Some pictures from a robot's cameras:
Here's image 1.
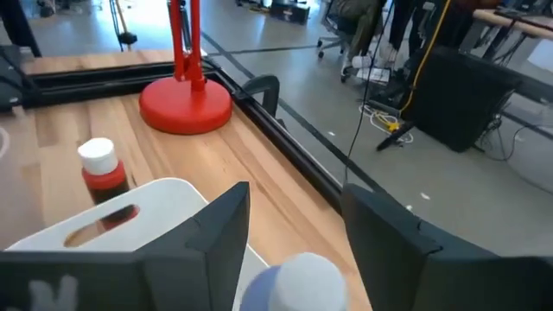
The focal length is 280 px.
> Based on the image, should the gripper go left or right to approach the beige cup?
Left
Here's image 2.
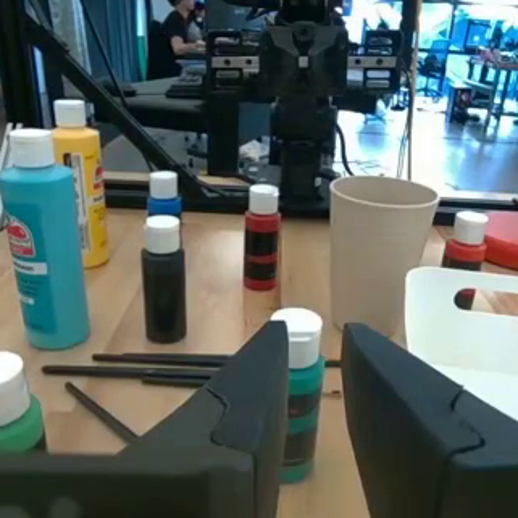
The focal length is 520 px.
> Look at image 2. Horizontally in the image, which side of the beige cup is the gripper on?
Left
